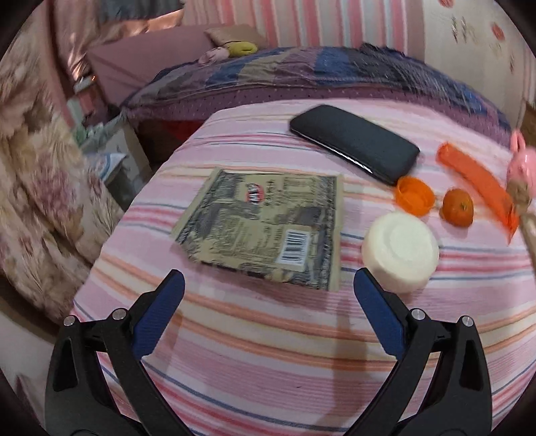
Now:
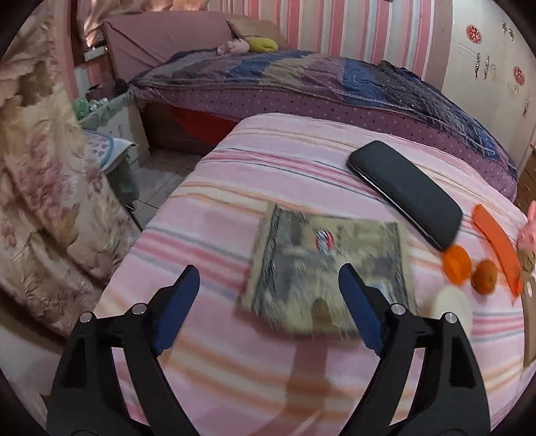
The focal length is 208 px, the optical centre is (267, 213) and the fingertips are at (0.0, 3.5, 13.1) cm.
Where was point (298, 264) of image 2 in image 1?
[223, 210]
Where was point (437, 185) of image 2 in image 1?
[388, 130]
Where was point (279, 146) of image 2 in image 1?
[233, 128]
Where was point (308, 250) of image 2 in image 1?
[237, 200]
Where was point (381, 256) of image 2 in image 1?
[310, 205]
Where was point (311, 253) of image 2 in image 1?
[238, 202]
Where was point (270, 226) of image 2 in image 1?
[212, 185]
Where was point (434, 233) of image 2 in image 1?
[382, 170]
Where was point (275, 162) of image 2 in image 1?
[227, 139]
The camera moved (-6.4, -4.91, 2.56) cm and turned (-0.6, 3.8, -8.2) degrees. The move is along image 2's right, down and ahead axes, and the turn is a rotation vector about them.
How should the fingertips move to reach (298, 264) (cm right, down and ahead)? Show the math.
Match in image 1: (223, 210)
Lens distortion: small
Corrected for the turn = (223, 210) rotated by (0.6, -3.8, 8.2) degrees = (209, 200)
Parallax in x = 209 - 298 = -89 px
Pixels from centre = 209 - 267 = -58 px
Depth = (focal length * move right - pixels from centre * move ahead) / parallax = (208 * (-6.4) - (-58) * 2.56) / (-89) = (-1331.2 - (-148.48)) / (-89) = -1182.72 / (-89) = 13.3 cm
Right of the camera = (x - centre x) * depth / focal length = (298 - 267) * 13.3 / 208 = 2.0 cm
Down from the camera = (y - centre y) * depth / focal length = (264 - 213) * 13.3 / 208 = 3.3 cm
Offset = (right, down, depth) - fingertips = (2.0, 3.3, 13.3) - (0.0, 3.5, 13.1) = (2.0, -0.2, 0.2) cm
Would closing now pinch that exact spot? maybe
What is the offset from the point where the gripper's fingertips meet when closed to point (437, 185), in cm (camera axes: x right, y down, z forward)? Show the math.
Match in image 1: (388, 130)
Lens distortion: too large to triangulate
Estimated depth ≈ 19.0 cm
Right of the camera ≈ 20.9 cm
Down from the camera ≈ -3.4 cm
Offset = (right, down, depth) - fingertips = (20.9, -3.4, 19.0) - (0.0, 3.5, 13.1) = (20.9, -6.9, 5.9) cm
Would closing now pinch that exact spot? no
